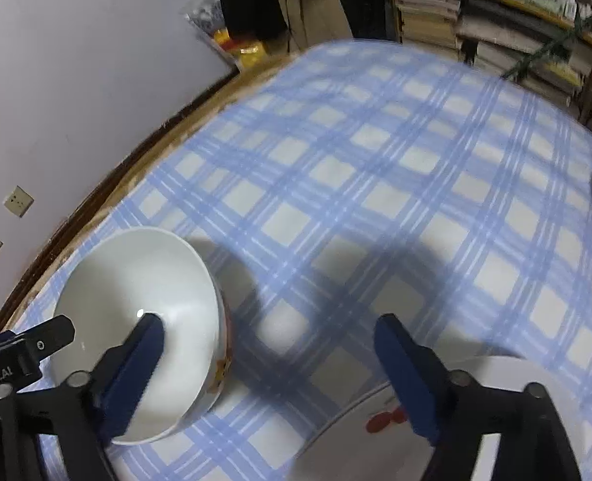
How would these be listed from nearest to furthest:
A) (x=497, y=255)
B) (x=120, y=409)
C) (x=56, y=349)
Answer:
(x=120, y=409), (x=56, y=349), (x=497, y=255)

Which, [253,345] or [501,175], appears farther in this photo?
[501,175]

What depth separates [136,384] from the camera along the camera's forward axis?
0.246 ft

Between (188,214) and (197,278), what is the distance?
98 mm

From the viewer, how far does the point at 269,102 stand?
0.319 meters

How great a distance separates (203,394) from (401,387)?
88 mm

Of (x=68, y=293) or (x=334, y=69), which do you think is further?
(x=334, y=69)

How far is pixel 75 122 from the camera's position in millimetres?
711

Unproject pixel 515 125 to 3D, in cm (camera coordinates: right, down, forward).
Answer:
(22.9, -11.5, 23.1)

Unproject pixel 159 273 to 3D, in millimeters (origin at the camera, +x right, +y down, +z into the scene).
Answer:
(-93, 23, 189)

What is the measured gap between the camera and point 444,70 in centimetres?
29.3

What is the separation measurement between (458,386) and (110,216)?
341 millimetres

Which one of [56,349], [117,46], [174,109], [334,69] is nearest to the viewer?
[56,349]

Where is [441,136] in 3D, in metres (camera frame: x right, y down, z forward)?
(0.135, -0.094, 0.241)

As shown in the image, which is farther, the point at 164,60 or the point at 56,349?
the point at 164,60

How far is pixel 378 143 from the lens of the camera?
0.247 meters

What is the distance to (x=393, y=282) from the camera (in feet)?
0.609

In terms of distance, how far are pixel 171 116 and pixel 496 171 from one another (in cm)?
107.9

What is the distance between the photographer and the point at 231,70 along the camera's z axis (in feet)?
3.461

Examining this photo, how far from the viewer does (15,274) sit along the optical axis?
0.737m

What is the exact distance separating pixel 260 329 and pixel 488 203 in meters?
0.191

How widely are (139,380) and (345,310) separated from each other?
0.132 m

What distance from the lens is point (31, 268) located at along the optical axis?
0.787 meters
